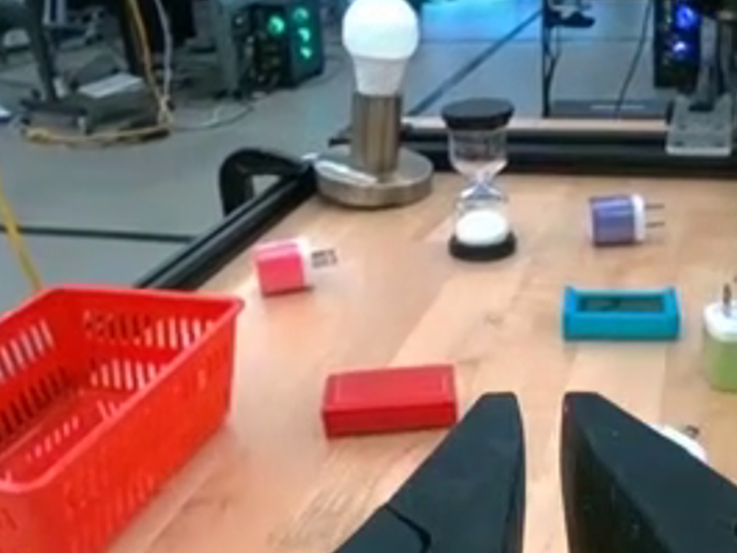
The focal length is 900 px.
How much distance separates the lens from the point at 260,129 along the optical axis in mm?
3812

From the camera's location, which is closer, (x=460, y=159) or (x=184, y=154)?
(x=460, y=159)

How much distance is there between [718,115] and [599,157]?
0.422 feet

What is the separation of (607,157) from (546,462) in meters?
0.386

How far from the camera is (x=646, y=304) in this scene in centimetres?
47.7

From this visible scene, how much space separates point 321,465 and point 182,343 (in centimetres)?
9.8

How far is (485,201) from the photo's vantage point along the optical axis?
0.591 metres

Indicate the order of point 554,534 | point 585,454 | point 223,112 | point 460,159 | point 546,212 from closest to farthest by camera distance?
point 585,454 < point 554,534 < point 460,159 < point 546,212 < point 223,112

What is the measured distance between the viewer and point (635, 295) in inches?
18.93

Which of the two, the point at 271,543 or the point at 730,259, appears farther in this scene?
the point at 730,259

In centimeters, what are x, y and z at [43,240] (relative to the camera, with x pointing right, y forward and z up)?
(-100.4, 290.4, 11.4)

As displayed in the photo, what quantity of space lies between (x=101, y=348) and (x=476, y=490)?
0.410 meters

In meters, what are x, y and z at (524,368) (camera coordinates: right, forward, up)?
(0.080, 0.453, -0.046)

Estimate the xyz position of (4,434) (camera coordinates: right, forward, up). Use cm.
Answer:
(-16.5, 42.9, -7.2)

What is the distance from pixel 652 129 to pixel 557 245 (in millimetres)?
228

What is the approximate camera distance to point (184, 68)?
4.140 meters

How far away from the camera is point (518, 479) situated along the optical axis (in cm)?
8.3

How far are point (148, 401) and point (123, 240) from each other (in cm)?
254.7

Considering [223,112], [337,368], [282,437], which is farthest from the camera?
[223,112]

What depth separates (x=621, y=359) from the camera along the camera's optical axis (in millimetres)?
450

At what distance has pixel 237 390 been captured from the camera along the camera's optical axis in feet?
1.524

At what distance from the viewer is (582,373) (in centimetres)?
44.1
